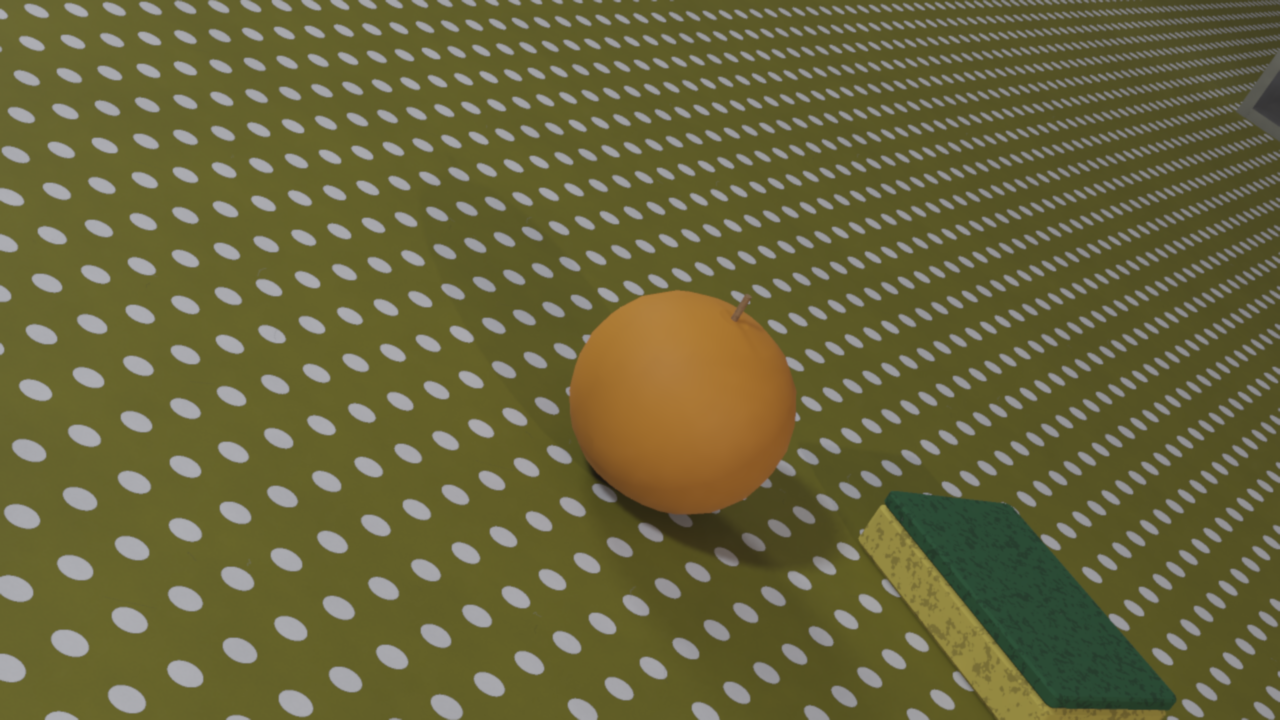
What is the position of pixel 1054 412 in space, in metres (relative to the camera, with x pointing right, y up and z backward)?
(0.200, -0.025, -1.010)

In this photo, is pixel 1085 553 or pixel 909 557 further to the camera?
pixel 1085 553

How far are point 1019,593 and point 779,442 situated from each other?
0.12m

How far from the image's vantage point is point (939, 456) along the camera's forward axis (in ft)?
2.94

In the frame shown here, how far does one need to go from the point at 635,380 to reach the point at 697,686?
10.5cm

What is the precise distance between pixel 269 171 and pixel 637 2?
466 millimetres

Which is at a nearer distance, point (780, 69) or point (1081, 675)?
point (1081, 675)

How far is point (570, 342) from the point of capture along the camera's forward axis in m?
0.81

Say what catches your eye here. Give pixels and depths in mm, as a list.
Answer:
- sponge (1009, 612): 746 mm

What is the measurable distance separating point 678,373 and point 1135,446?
40.9cm

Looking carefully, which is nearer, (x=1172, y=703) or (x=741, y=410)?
(x=741, y=410)

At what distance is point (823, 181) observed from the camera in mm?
1125

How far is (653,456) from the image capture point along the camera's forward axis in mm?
695

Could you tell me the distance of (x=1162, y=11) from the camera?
208.9 cm

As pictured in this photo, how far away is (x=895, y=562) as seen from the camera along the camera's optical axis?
0.77 m

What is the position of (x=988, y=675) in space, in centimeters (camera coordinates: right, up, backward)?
(12.2, -11.1, -73.4)

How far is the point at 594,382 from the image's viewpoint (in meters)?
0.70

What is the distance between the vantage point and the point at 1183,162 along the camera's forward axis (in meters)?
1.59
